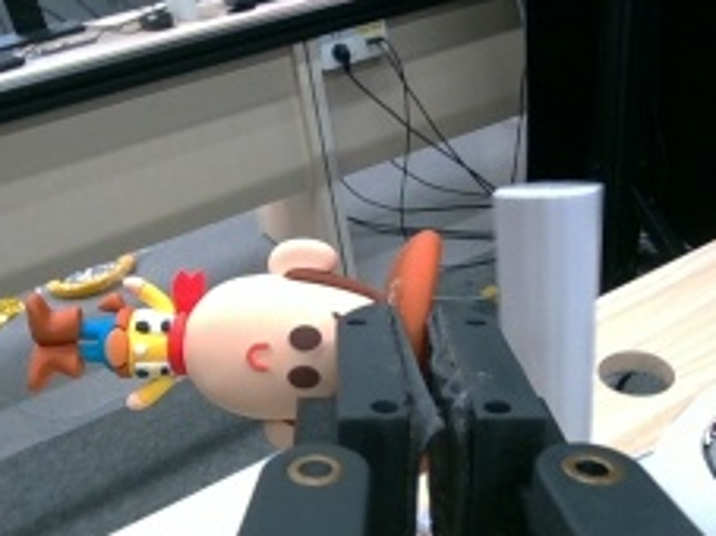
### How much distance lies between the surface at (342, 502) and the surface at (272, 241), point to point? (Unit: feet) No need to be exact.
7 feet

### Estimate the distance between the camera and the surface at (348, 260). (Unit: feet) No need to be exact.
6 feet

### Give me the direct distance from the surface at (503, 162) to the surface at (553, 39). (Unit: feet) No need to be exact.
3 feet

